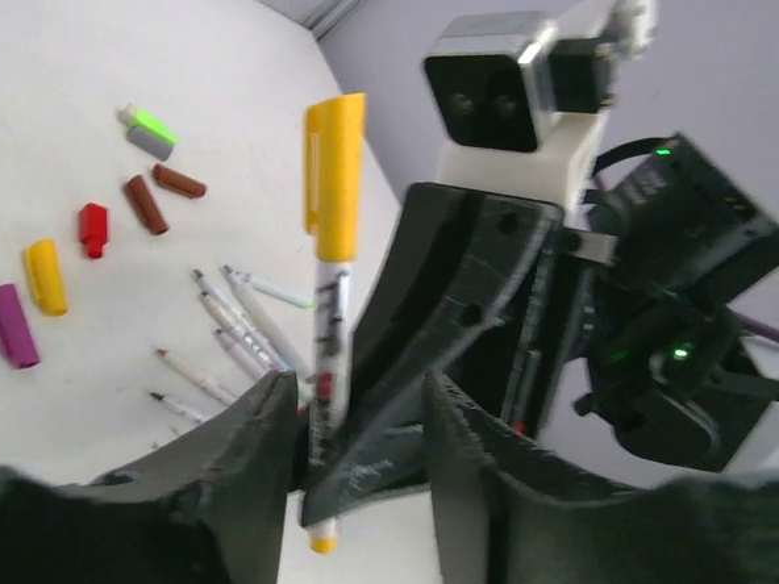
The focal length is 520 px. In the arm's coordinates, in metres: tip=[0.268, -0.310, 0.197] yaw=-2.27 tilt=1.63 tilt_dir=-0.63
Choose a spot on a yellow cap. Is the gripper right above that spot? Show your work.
Yellow cap: at (336, 119)
Going straight down, the gripper lands at: (342, 391)
Error right in the image ≈ -0.053 m
Error up in the image ≈ 0.030 m
Image right, in the arm's axes = (cos(yaw), sin(yaw)) = (cos(-2.27), sin(-2.27)) = (-0.644, -0.765)
Image up, in the arm's axes = (-sin(yaw), cos(yaw)) = (0.765, -0.644)
Move = error right * image right + error up * image up = -0.053 * (-0.644, -0.765) + 0.030 * (0.765, -0.644) = (0.057, 0.021) m
New position = tip + move = (0.268, -0.310) + (0.057, 0.021) = (0.325, -0.289) m
Length of the move = sqrt(0.057^2 + 0.021^2) = 0.061 m
Lined up (within 0.02 m)? 0.061 >= 0.02, so no
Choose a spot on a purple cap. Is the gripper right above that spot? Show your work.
Purple cap: at (5, 315)
Going straight down, the gripper lands at: (342, 391)
Error right in the image ≈ -0.073 m
Error up in the image ≈ 0.080 m
Image right, in the arm's axes = (cos(yaw), sin(yaw)) = (cos(-2.27), sin(-2.27)) = (-0.644, -0.765)
Image up, in the arm's axes = (-sin(yaw), cos(yaw)) = (0.765, -0.644)
Move = error right * image right + error up * image up = -0.073 * (-0.644, -0.765) + 0.080 * (0.765, -0.644) = (0.108, 0.004) m
New position = tip + move = (0.268, -0.310) + (0.108, 0.004) = (0.376, -0.306) m
Length of the move = sqrt(0.108^2 + 0.004^2) = 0.108 m
Lined up (within 0.02 m)? 0.108 >= 0.02, so no
